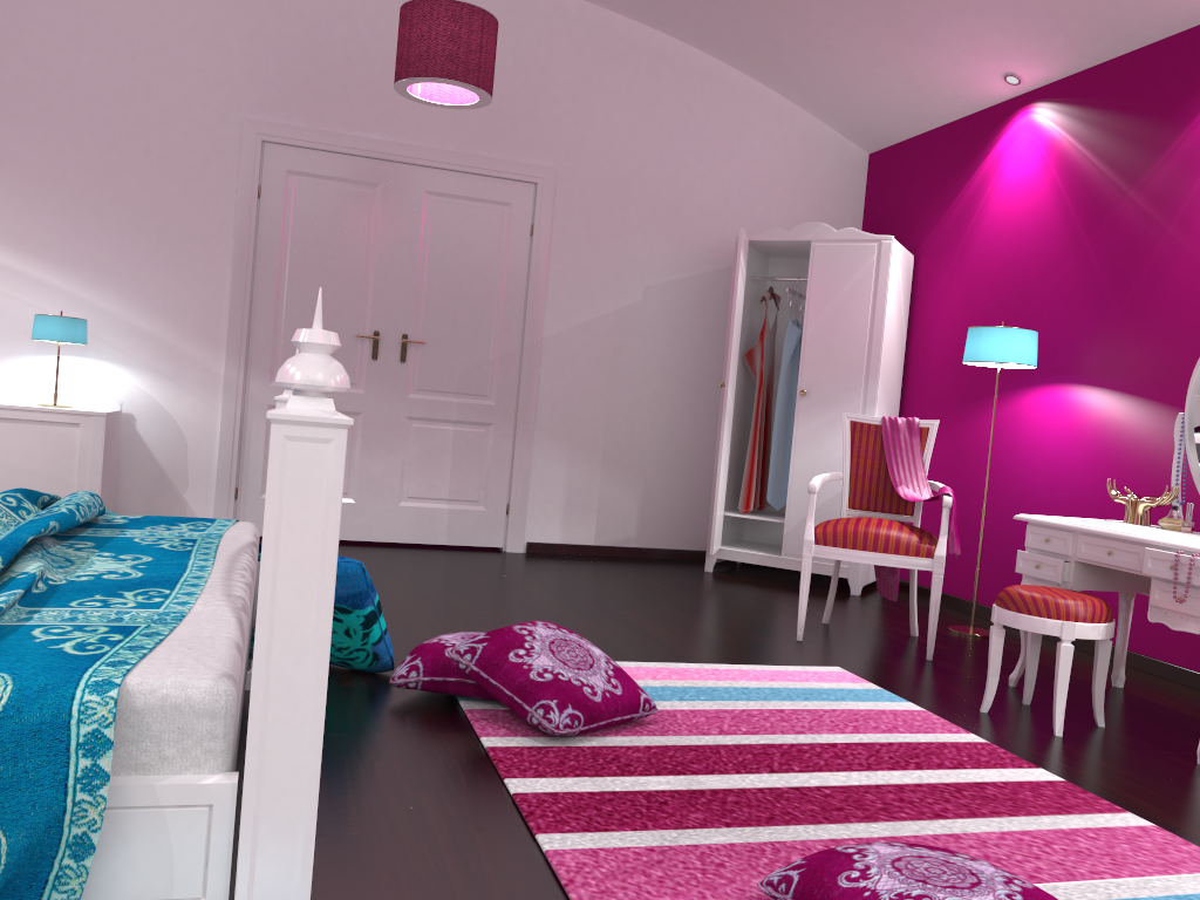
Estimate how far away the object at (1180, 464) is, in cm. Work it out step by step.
Opposite edges: (1183, 411), (1178, 505)
Real size ≈ 31.8 cm
Apparent size = sqrt((1183 - 1178)^2 + (505 - 411)^2) = 94 px
Focal length ≈ 1040 px
Depth = focal length * real size / apparent size = 1040 * 31.8 / 94 = 351.8 cm
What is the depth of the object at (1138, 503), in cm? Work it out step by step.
Opposite edges: (1106, 485), (1178, 494)
Real size ≈ 24.7 cm
Apparent size = sqrt((1178 - 1106)^2 + (494 - 485)^2) = 73 px
Depth = focal length * real size / apparent size = 1040 * 24.7 / 73 = 351.9 cm
